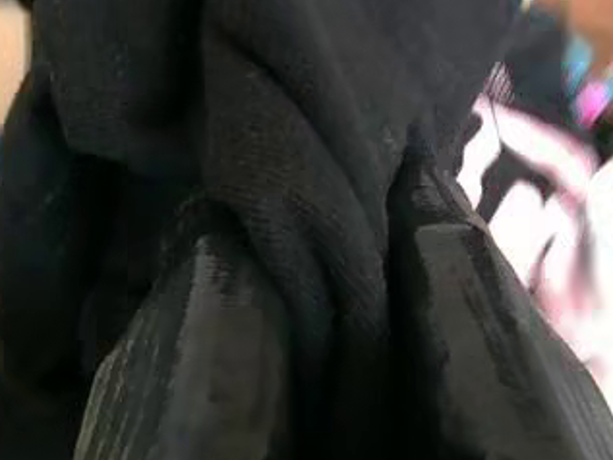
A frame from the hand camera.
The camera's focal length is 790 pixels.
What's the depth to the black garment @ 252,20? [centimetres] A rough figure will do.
Approx. 7 centimetres.
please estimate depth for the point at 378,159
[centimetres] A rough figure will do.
Approx. 8 centimetres.
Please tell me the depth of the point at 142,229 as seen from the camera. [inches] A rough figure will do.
Approx. 4 inches.
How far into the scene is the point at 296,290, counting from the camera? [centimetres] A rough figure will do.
Approx. 7 centimetres.
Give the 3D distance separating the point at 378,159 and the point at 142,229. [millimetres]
Approx. 40 millimetres.
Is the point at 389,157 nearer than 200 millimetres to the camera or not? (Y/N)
Y.
